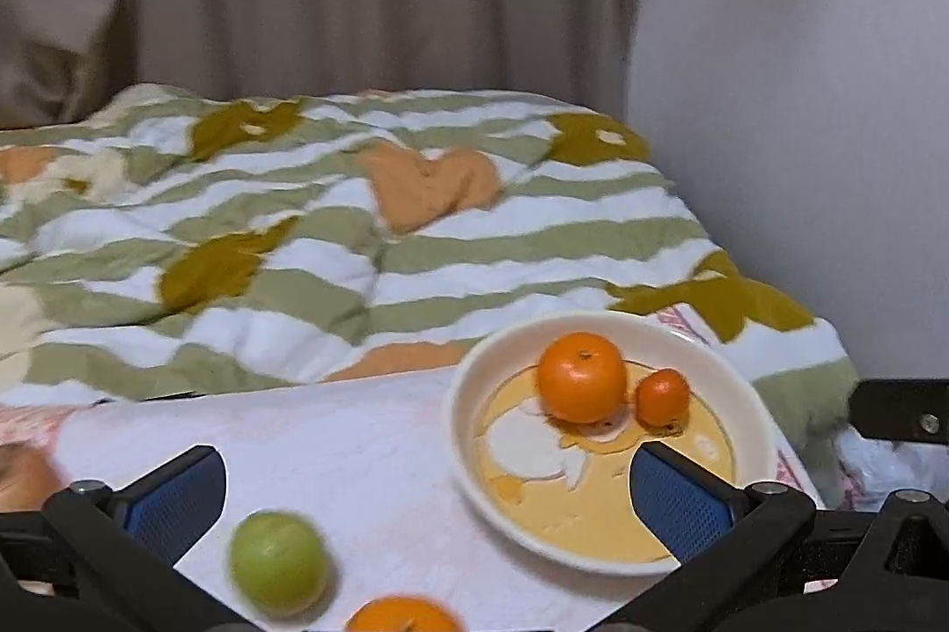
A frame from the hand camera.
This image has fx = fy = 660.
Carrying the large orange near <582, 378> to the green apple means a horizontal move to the left in the frame.
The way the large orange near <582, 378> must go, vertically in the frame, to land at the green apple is down.
